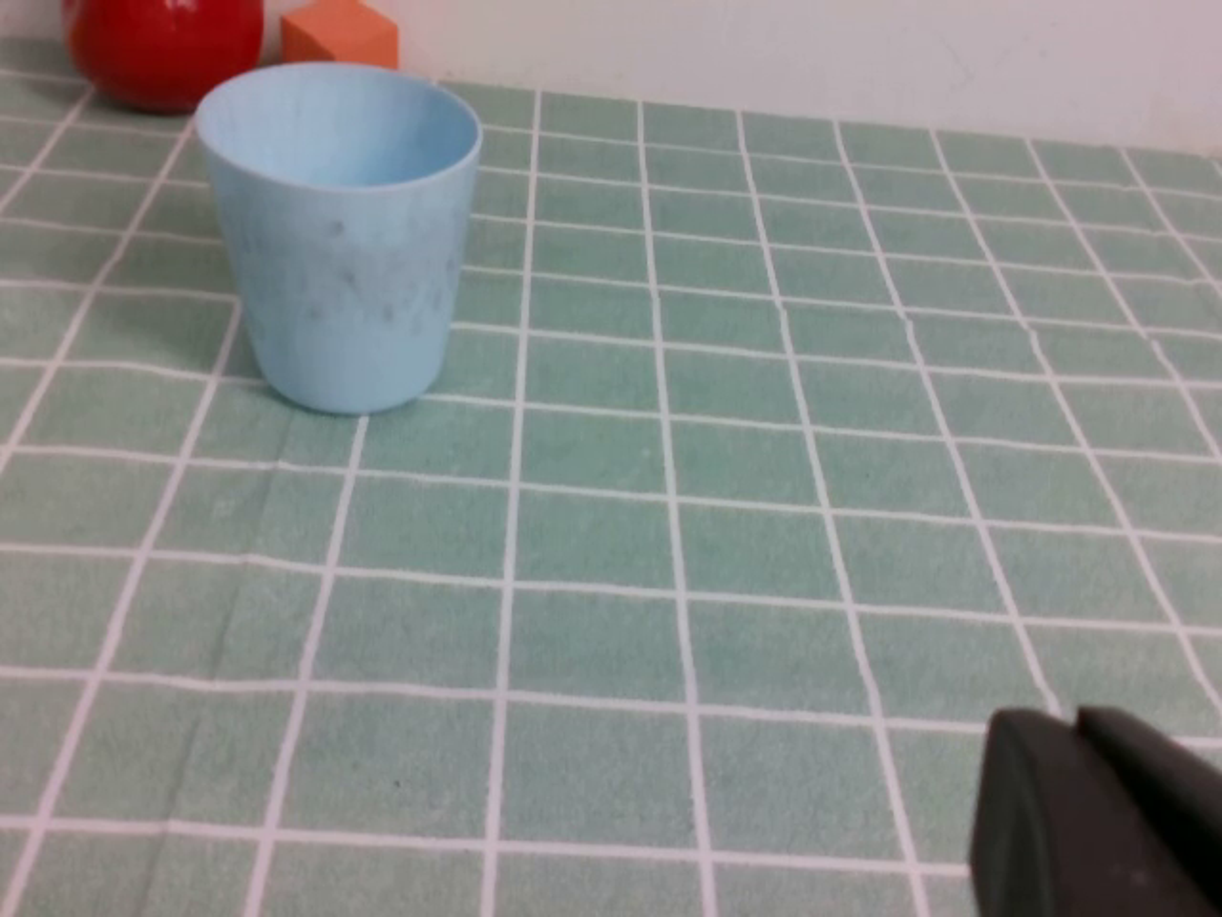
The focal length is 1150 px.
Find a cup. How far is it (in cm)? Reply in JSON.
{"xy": [340, 230], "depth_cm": 31.5}
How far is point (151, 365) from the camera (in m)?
0.380
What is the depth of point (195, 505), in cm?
33.5
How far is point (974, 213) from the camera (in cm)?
54.8
